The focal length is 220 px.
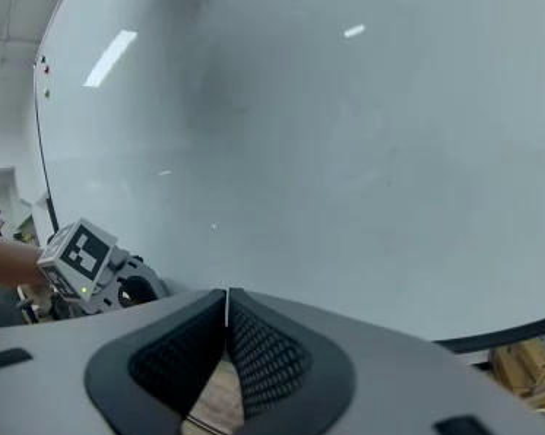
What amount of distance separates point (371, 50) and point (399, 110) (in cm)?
5.1

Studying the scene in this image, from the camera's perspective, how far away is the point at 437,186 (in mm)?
153

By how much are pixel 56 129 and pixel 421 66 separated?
786 millimetres

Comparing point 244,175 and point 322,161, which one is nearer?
point 322,161

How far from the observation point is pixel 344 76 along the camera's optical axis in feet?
0.50

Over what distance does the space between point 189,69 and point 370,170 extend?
214 millimetres

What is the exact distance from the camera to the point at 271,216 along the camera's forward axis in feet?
0.72

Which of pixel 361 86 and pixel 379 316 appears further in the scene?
pixel 379 316

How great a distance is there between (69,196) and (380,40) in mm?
729

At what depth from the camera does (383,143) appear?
15.9cm

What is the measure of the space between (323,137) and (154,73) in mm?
231

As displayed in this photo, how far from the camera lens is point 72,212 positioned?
0.47 meters

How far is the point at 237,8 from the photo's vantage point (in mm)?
157

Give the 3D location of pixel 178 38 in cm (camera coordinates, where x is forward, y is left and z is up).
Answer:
(19.0, 10.3, 20.9)

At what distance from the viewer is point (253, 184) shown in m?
0.21

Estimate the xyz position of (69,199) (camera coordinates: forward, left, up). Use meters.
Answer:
(0.457, 0.563, 0.034)

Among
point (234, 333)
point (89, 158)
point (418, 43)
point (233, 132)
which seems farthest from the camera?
point (89, 158)

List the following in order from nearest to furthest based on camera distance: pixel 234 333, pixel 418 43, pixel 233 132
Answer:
pixel 234 333
pixel 418 43
pixel 233 132

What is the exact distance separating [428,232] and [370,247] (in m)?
0.05

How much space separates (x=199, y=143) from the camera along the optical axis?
0.23 m

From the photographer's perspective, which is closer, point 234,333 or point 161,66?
point 234,333

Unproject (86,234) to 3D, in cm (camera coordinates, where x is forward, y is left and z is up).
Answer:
(21.2, 22.3, -2.8)

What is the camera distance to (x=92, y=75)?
0.27 metres
